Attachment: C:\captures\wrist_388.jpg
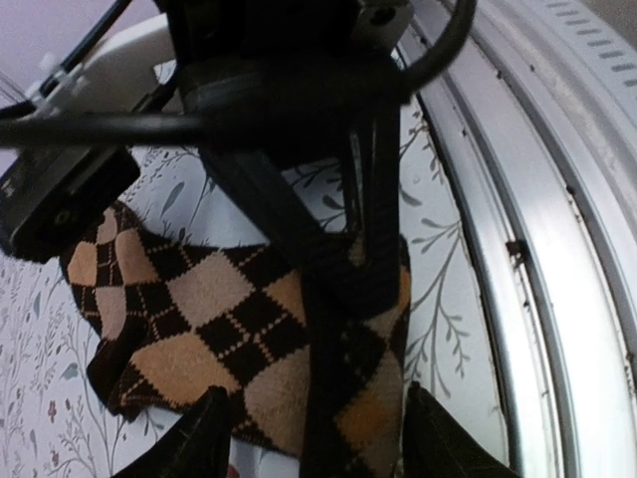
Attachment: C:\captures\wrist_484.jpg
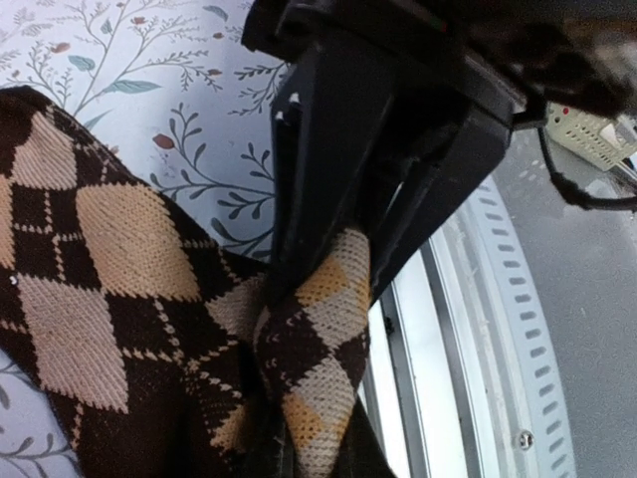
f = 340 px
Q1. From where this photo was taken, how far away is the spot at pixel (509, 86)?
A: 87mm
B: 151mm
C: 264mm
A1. A

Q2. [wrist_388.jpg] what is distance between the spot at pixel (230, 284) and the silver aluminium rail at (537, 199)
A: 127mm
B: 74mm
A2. A

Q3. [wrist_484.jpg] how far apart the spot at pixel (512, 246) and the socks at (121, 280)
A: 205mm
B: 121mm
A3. A

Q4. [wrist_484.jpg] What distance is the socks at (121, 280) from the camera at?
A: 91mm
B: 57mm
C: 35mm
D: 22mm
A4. A

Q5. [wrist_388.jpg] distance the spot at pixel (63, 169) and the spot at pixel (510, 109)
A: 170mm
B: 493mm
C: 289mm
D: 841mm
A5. A

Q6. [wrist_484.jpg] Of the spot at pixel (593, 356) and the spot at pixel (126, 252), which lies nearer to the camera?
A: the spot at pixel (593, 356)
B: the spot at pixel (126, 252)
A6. B

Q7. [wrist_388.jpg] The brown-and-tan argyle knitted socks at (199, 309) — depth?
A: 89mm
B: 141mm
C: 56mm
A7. B

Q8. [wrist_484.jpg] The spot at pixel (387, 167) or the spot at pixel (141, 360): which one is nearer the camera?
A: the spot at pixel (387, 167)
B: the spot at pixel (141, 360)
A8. B

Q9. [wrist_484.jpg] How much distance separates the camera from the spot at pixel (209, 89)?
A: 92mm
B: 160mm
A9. B

